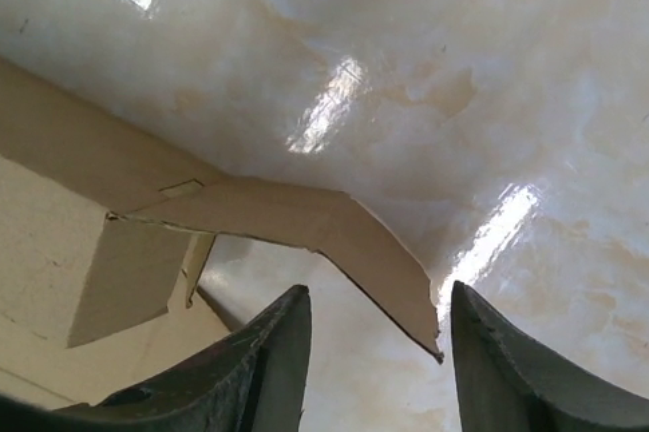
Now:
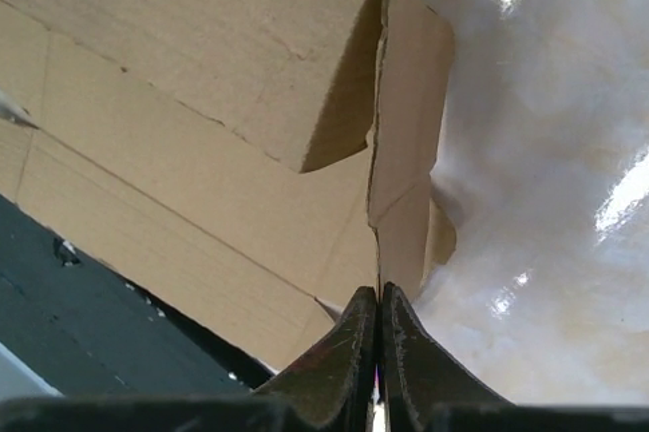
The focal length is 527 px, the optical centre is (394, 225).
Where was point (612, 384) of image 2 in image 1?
out of view
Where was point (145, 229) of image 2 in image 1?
out of view
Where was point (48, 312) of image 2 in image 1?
out of view
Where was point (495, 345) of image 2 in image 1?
out of view
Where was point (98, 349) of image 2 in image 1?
out of view
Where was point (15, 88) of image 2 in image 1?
out of view
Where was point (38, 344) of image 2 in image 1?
out of view
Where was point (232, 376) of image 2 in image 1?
out of view
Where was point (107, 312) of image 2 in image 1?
out of view
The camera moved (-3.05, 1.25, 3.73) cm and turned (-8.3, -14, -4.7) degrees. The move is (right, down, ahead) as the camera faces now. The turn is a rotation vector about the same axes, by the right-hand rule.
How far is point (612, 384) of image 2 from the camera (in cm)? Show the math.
Match in image 1: out of view, so can't triangulate
Depth ≈ 22.5 cm
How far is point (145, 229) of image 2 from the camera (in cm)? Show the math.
Match in image 1: out of view, so can't triangulate
Depth ≈ 27.0 cm
